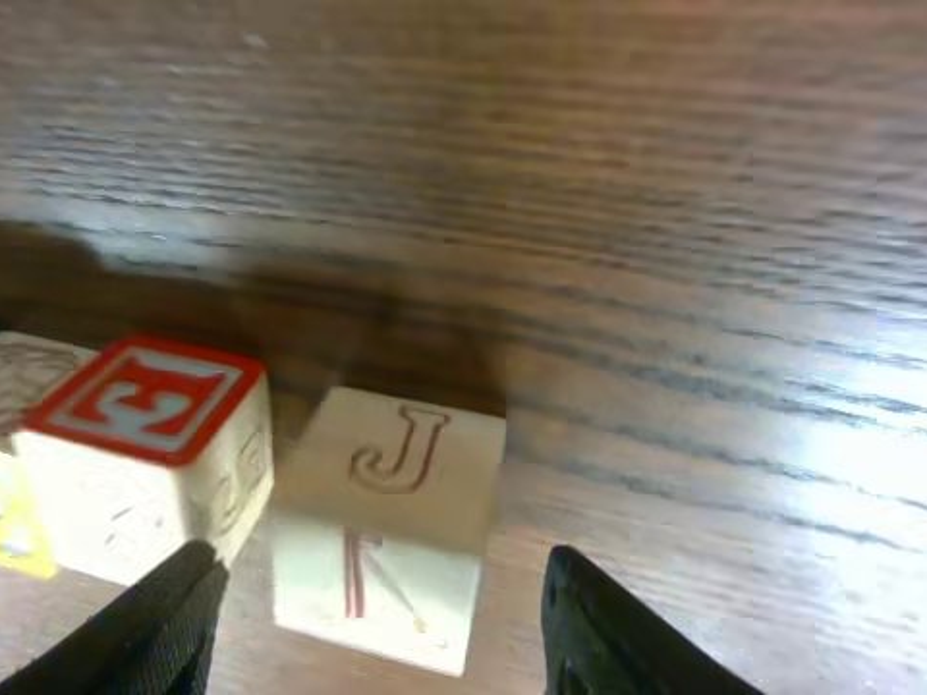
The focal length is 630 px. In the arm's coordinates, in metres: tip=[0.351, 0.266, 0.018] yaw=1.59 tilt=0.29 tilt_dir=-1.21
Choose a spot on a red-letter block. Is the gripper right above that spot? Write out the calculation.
Red-letter block: at (143, 441)
Where the gripper would land: (375, 575)
Gap right in the image ≈ -0.035 m
Gap up in the image ≈ 0.020 m
Image right, in the arm's axes = (cos(yaw), sin(yaw)) = (cos(1.59), sin(1.59)) = (-0.019, 1.000)
Image up, in the arm's axes = (-sin(yaw), cos(yaw)) = (-1.000, -0.019)
Move = gap right · image right + gap up · image up = -0.035 · (-0.019, 1.000) + 0.020 · (-1.000, -0.019) = (-0.019, -0.035) m
New position = tip + move = (0.351, 0.266) + (-0.019, -0.035) = (0.332, 0.231) m
Distance to move = √((-0.019)² + (-0.035)²) = 0.040 m
Lined up (within 0.02 m)? 0.040 ≥ 0.02, so no
